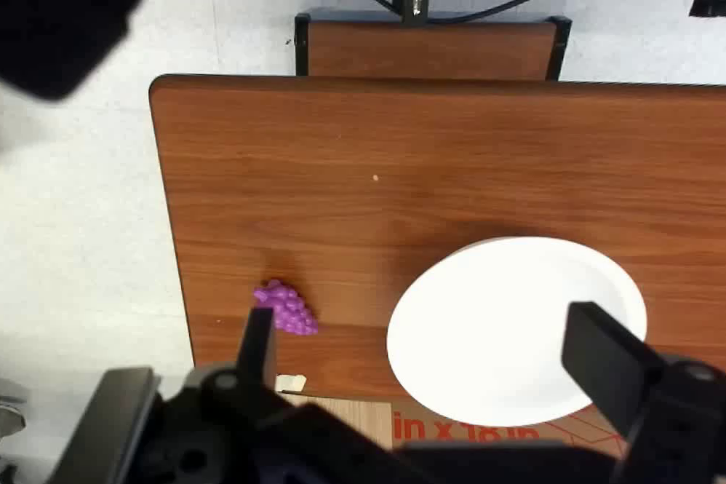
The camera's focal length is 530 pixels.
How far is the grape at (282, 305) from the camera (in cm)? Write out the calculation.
Actual span: about 7.1 cm
Opposite edges: (262, 284), (310, 335)
Span in pixels = sqrt((310 - 262)^2 + (335 - 284)^2) = 70 px
Distance from the camera = focal length * actual span / span in pixels = 530 * 7.1 / 70 = 53.8 cm
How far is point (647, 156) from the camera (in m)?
0.431
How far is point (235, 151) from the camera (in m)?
0.454
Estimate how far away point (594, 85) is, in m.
0.415
